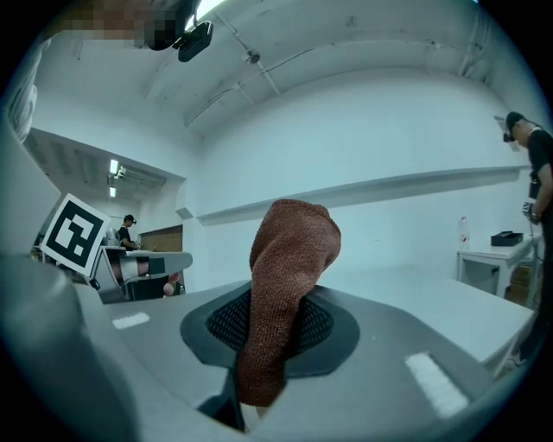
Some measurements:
(1) how far is it the spot at pixel [166, 198] to the spot at pixel [278, 105]
(A) 1.64 m (B) 5.67 m (C) 3.05 m
Solution: (C)
(2) how far is it the spot at pixel [247, 192] to the spot at pixel [337, 286]
(A) 1.27 m (B) 2.22 m
Solution: (A)
(3) how far is it the spot at pixel [188, 191] to the spot at pixel [334, 184]
(A) 0.36 m (B) 0.63 m (C) 1.92 m (D) 1.09 m
Solution: (C)
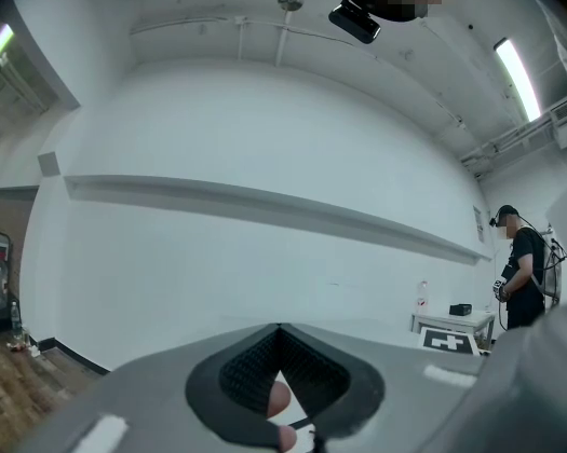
(4) how far is it the spot at pixel [360, 179] to the spot at pixel [392, 230]
(A) 0.26 m (B) 1.03 m (C) 0.52 m (D) 0.13 m
Solution: (C)
(5) how far is it the spot at pixel [306, 256] to the spot at pixel [212, 285]
(A) 0.59 m (B) 1.33 m (C) 0.89 m (D) 0.40 m
Solution: (A)
(6) how far is it the spot at pixel [197, 274] to the spot at pixel [289, 193]
(A) 0.71 m (B) 1.52 m
Solution: (A)
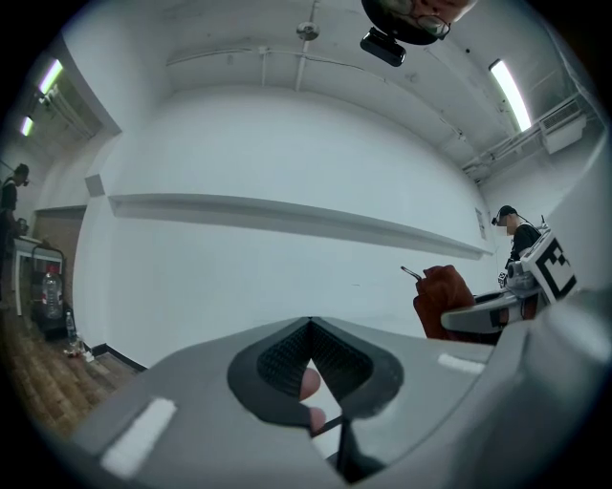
(7) how far is it the spot at pixel [426, 256] to the spot at pixel [352, 252]
(A) 0.89 m (B) 0.49 m
Solution: (A)
(8) how far is it the spot at pixel [216, 230] to the spot at pixel [420, 133]
(A) 9.82 m (B) 6.42 m (C) 4.20 m (D) 2.74 m
Solution: (D)
(9) how far is it the spot at pixel [288, 307] to the spot at pixel [287, 258]
(A) 0.10 m (B) 0.56 m (C) 0.18 m (D) 0.31 m
Solution: (D)
